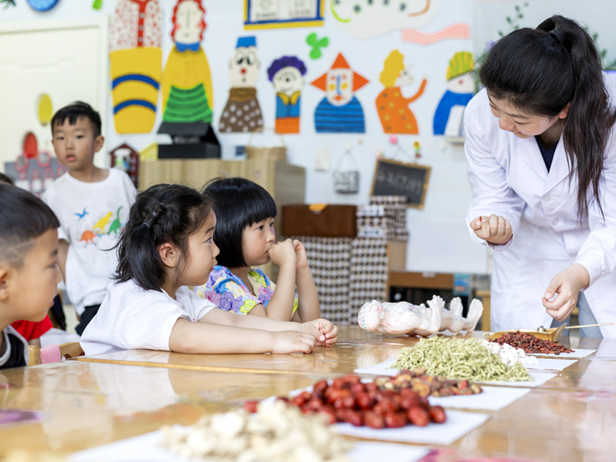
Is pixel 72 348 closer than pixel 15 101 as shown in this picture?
Yes

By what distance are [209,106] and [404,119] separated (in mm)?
1278

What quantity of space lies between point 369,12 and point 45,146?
2.34m

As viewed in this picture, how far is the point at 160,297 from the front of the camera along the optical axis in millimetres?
1389

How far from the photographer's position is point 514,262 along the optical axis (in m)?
2.02

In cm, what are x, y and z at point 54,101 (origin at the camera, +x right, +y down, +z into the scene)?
(-174, -90, 451)

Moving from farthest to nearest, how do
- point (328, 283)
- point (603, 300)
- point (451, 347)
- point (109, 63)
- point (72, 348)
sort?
point (109, 63)
point (328, 283)
point (603, 300)
point (72, 348)
point (451, 347)

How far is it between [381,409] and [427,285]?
2783 mm

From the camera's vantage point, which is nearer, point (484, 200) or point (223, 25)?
point (484, 200)

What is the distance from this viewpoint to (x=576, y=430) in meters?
0.75

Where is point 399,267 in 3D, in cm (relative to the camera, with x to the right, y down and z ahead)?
(53, 21, 376)

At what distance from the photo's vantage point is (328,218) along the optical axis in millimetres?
3663

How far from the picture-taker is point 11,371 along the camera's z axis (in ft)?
3.50

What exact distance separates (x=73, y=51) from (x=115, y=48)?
32 cm

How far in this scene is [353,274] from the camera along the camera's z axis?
11.9 ft

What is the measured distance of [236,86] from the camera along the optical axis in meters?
4.21

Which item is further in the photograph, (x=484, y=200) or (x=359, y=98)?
(x=359, y=98)

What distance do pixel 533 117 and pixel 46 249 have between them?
3.65 ft

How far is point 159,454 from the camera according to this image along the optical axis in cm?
62

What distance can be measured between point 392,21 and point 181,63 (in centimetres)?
140

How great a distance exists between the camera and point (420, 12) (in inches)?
152

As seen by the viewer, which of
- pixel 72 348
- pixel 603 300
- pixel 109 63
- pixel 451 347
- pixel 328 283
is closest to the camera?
pixel 451 347

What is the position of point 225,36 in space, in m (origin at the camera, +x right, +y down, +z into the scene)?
(-0.54, -1.26, 4.24)
